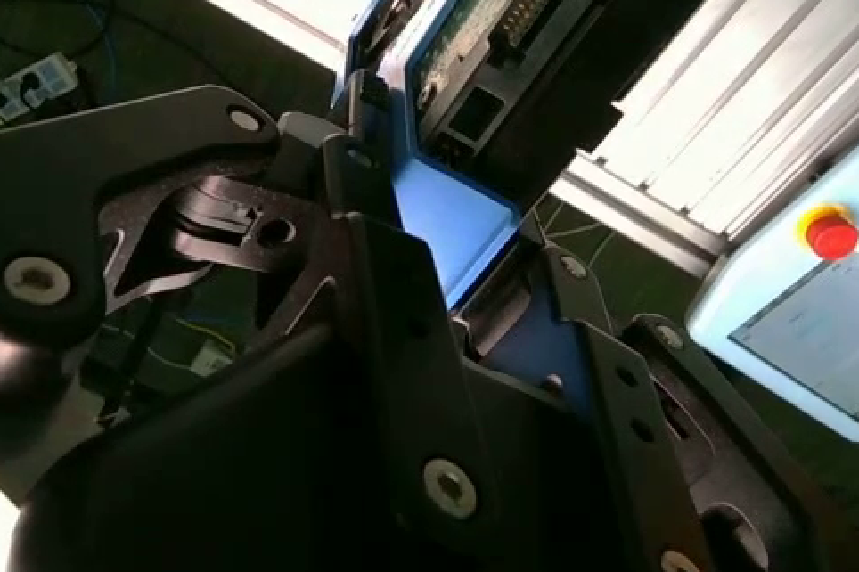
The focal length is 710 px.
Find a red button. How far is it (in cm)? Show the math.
Location: (831, 236)
Edge pixels: (817, 220), (849, 253)
Size in the image = sqrt((849 - 817)**2 + (253 - 220)**2) = 46 px
Real size ~ 3.1 cm
Distance = focal length * real size / size in the image = 710 * 3.1 / 46 = 47.8 cm
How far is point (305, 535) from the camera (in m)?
0.064
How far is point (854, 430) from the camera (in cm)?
57.5
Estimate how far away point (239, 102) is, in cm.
11.5
